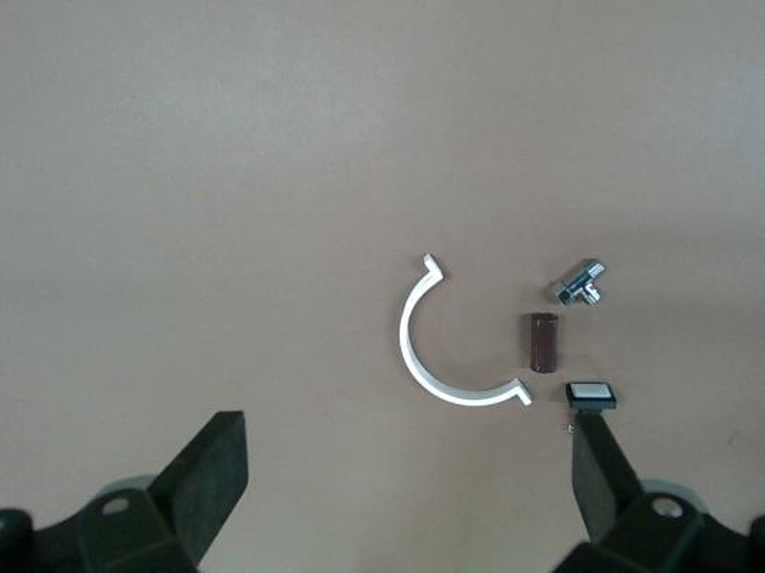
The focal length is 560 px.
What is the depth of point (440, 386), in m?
0.626
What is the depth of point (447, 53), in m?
0.588
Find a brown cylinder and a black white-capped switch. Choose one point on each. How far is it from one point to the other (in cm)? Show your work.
Brown cylinder: at (543, 361), depth ~ 60.4 cm
Black white-capped switch: at (593, 397), depth ~ 60.9 cm
Difference in the image plane ~ 6.9 cm
Depth difference = 60.9 - 60.4 = 0.5 cm
Total distance = sqrt(difference in the image plane**2 + depth difference**2) = sqrt(6.9**2 + 0.5**2) = 6.9 cm
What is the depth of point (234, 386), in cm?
64.6
